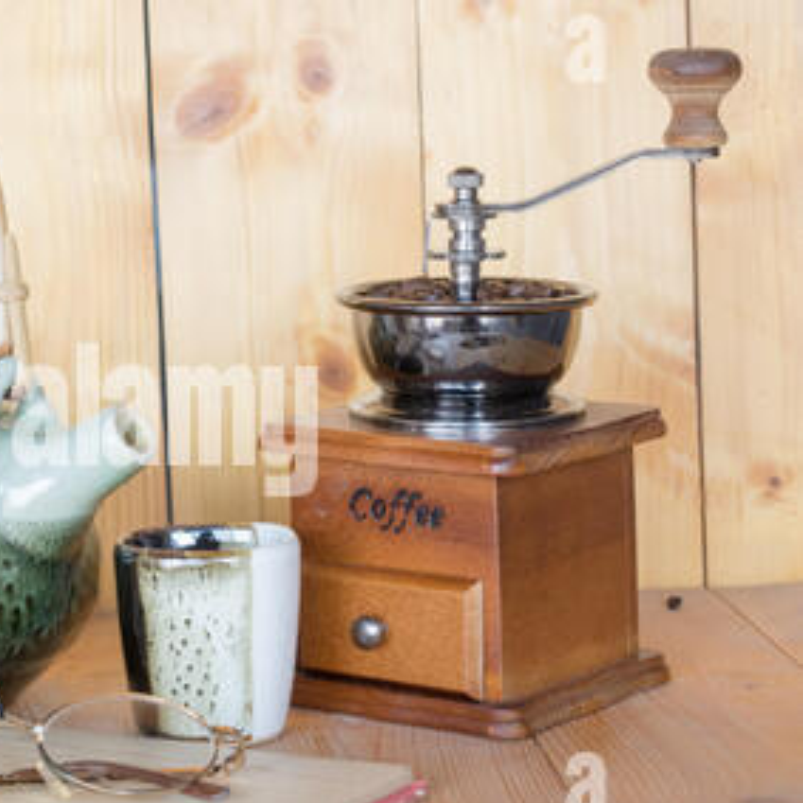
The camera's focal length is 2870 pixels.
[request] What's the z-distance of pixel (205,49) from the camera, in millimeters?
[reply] 1002 mm.
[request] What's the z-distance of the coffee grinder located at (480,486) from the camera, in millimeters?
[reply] 846 mm.
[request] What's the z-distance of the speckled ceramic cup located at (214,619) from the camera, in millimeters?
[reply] 838 mm.
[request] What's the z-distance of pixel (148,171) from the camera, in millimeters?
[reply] 1009 mm.
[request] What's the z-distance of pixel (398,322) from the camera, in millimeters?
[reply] 870 mm.
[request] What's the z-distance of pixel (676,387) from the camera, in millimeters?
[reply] 1017 mm.
